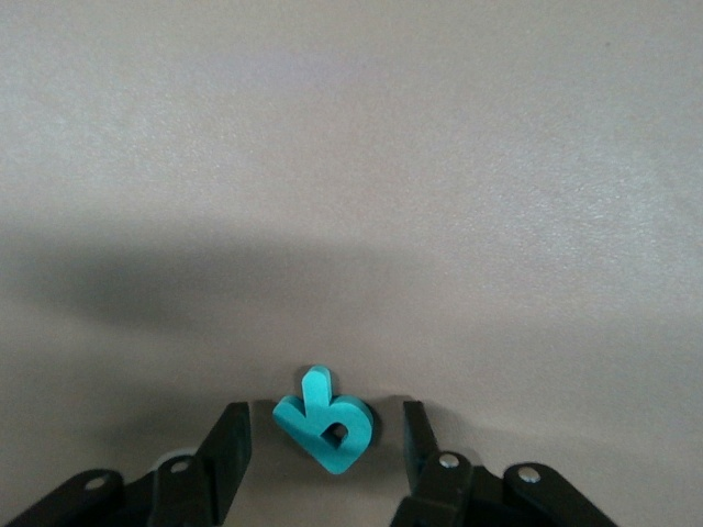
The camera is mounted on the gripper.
the spot at [357, 395] observed depth (centimeters): 16
3D dist the spot at [374, 175] to the spot at [357, 395] (centimeters): 8
depth of the spot at [674, 461] (centimeters): 15
deeper of the spot at [20, 306] and the spot at [538, 94]: spot at [20, 306]
